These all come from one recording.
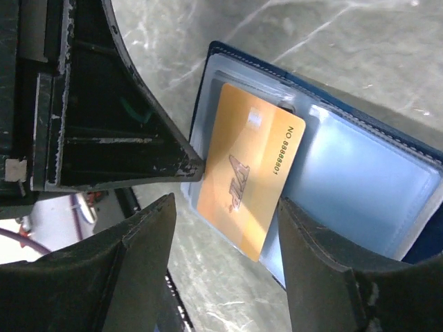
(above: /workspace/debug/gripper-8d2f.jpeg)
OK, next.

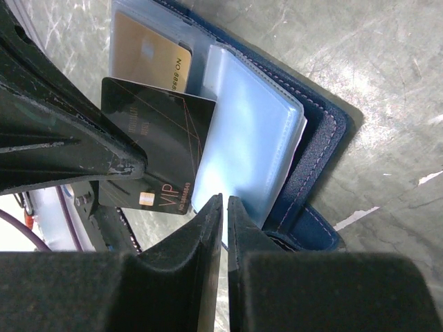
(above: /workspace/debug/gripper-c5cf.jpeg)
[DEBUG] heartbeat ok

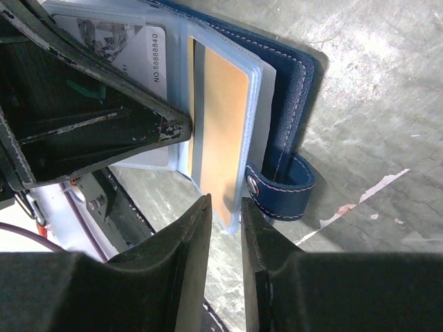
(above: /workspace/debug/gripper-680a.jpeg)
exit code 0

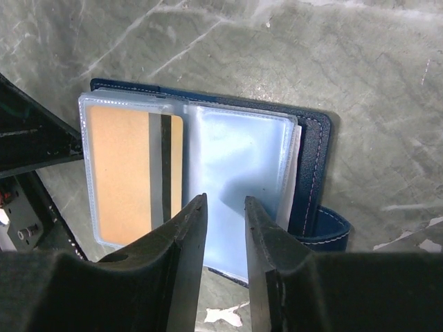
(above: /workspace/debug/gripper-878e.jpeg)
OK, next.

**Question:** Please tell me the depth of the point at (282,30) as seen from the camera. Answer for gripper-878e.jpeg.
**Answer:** 5.0 inches.

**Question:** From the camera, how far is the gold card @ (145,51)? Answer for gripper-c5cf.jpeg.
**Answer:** 6.0 inches.

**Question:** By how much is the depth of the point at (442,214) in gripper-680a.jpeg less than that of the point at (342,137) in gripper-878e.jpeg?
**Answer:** 1.0 inches.

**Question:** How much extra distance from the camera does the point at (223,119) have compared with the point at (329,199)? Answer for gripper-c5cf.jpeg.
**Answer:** 1.1 inches.

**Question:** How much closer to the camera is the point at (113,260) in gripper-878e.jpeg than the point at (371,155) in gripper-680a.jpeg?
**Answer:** 1.4 inches.

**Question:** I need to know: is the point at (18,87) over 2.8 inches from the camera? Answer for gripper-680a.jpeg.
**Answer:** Yes.

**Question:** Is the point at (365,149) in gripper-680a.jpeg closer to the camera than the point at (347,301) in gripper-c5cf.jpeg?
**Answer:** No.

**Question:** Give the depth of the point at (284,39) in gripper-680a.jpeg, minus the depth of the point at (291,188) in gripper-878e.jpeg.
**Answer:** -1.0 inches.

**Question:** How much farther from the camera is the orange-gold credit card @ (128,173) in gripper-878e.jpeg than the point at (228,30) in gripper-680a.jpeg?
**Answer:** 1.7 inches.

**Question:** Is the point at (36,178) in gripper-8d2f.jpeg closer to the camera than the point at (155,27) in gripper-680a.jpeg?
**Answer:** Yes.

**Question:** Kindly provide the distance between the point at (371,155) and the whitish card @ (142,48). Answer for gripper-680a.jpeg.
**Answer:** 4.7 inches.

